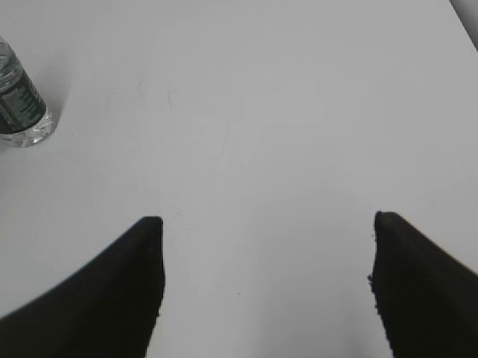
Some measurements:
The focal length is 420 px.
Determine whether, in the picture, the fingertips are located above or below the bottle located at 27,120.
In the picture, the fingertips are below the bottle located at 27,120.
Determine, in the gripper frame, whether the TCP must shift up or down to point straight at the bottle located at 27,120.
Move down.
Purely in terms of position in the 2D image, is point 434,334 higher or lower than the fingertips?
Point 434,334 is lower in the 2D image.
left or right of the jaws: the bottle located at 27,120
That's left.
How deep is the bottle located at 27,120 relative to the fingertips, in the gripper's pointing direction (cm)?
The bottle located at 27,120: 30.8 centimetres.
